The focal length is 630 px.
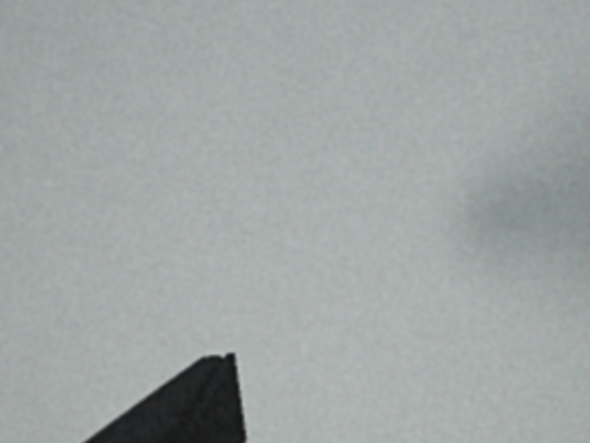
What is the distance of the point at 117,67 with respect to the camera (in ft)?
0.833

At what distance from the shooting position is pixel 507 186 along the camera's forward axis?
0.587ft

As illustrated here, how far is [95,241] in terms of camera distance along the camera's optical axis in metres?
0.252

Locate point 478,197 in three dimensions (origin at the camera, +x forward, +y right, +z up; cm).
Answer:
(18.3, 5.4, 0.8)

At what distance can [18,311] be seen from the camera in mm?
273

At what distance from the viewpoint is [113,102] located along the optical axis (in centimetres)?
25.3

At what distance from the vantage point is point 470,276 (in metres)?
0.182

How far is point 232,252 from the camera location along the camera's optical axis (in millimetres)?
220

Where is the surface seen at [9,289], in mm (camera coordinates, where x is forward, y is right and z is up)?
(277, -135, -27)

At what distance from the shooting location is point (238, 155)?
22.2 cm

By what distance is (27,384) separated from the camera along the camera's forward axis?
10.58 inches
